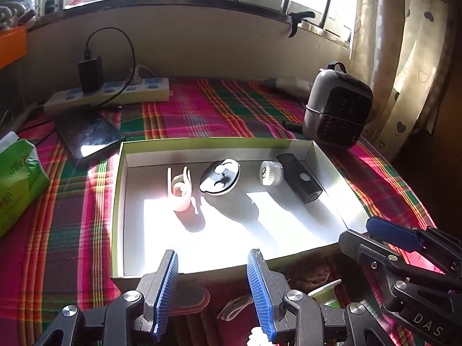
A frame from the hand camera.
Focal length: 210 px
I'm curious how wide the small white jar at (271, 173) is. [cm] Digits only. 2.7
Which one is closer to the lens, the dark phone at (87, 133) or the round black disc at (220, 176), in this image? round black disc
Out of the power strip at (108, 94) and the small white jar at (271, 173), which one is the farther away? power strip
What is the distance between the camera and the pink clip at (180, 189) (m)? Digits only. 0.204
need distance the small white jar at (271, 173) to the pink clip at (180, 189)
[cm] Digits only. 9.6
